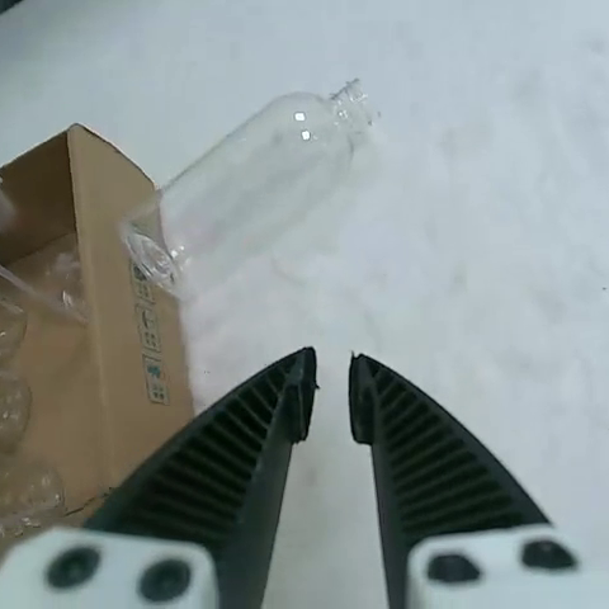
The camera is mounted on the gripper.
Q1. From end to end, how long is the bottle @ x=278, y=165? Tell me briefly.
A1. Somewhere around 128 millimeters.

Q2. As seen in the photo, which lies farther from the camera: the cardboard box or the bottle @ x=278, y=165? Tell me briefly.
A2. Looks like the bottle.

